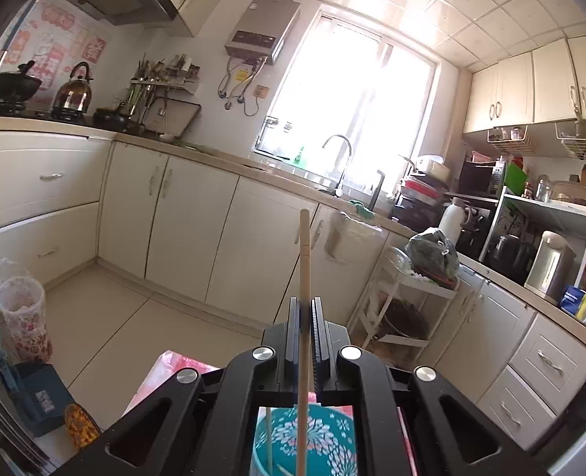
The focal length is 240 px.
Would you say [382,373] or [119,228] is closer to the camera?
[382,373]

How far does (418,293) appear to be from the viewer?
114.2 centimetres

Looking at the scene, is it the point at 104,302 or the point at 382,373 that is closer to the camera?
the point at 382,373

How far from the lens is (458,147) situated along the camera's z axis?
1434 mm

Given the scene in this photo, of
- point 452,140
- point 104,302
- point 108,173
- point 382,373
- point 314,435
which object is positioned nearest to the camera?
point 382,373

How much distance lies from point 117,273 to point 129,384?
746 millimetres

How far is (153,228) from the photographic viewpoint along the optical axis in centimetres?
107.9

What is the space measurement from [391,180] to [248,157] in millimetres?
1018

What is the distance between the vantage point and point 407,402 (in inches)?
2.34

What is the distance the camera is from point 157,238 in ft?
3.579

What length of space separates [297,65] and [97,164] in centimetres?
142.7

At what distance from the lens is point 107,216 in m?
1.049

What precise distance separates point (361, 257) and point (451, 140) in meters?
1.272

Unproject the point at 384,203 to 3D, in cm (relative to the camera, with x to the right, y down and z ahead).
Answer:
(65.1, -24.5, 164.1)

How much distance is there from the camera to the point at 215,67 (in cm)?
133.8

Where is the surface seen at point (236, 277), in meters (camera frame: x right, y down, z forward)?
(-0.276, 0.190, 1.148)

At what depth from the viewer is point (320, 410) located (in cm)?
22.8
